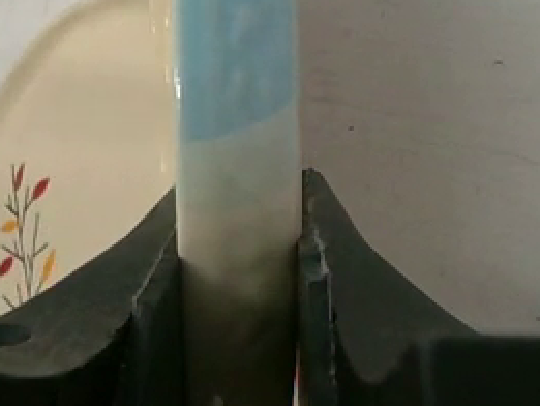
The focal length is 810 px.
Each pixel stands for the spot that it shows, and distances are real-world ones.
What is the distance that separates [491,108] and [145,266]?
0.151 meters

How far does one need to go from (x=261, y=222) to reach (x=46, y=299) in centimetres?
2.6

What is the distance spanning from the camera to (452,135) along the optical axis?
0.762 ft

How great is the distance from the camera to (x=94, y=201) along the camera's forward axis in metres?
0.341

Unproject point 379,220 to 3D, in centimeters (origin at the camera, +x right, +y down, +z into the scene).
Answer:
(3.3, 0.5, 24.6)

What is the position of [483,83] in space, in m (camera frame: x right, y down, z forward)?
(0.061, -0.034, 0.227)

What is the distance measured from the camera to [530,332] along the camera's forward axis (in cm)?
21.2

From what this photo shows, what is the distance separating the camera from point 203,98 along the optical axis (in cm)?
9.5

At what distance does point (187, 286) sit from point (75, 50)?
28.1 centimetres

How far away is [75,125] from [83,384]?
1.026 feet

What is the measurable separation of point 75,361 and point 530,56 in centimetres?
18.6

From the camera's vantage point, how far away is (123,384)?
0.068 meters

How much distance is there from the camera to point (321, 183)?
0.454 ft

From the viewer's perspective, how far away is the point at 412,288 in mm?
93

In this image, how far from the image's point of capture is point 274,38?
0.095m

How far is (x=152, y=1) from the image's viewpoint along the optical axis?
0.303 m

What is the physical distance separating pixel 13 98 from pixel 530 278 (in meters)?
0.269

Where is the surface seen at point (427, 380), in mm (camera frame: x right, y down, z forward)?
(6, 7, 34)
